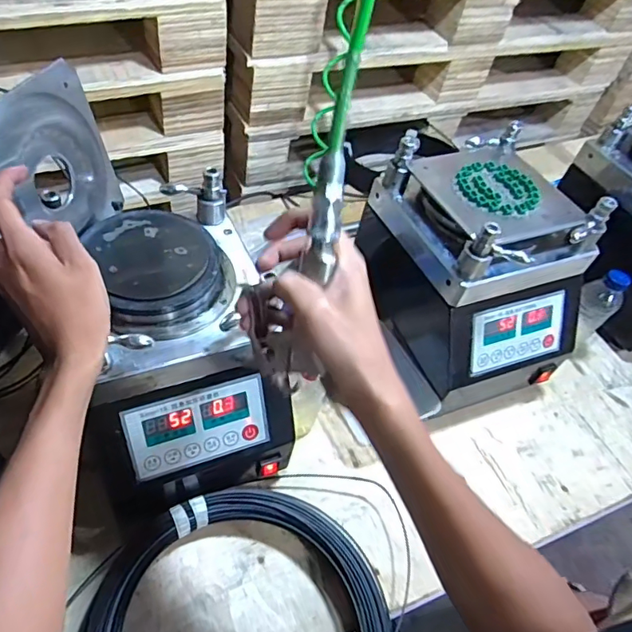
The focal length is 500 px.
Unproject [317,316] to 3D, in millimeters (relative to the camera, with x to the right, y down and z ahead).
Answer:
(-1, 1, 334)

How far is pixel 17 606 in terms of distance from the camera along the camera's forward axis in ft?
0.82

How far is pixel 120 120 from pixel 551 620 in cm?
103.7

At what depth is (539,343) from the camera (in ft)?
2.37

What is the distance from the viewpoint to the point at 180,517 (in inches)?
21.51

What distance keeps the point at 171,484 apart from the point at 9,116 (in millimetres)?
414

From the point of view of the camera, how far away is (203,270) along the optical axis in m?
0.52

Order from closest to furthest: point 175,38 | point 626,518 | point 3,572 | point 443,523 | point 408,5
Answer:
point 3,572 → point 443,523 → point 175,38 → point 408,5 → point 626,518

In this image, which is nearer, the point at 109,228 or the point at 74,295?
the point at 74,295

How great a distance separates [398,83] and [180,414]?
42.38 inches

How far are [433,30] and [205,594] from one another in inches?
46.83

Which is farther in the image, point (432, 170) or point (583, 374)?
point (583, 374)

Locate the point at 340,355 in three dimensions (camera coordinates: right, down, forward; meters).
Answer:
(0.014, 0.027, 0.336)

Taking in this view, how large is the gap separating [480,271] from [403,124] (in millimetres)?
777

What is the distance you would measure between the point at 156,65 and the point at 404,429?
2.687ft

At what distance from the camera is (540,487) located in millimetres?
733

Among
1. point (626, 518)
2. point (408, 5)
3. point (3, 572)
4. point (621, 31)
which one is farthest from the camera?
point (626, 518)

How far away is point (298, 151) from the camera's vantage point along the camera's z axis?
114.9 centimetres

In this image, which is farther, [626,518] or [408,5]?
[626,518]

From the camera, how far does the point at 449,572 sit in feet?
1.23

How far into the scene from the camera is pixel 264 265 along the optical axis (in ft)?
1.32

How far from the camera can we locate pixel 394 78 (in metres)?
1.28

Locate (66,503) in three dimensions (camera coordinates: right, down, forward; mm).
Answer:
(-169, 126, 313)
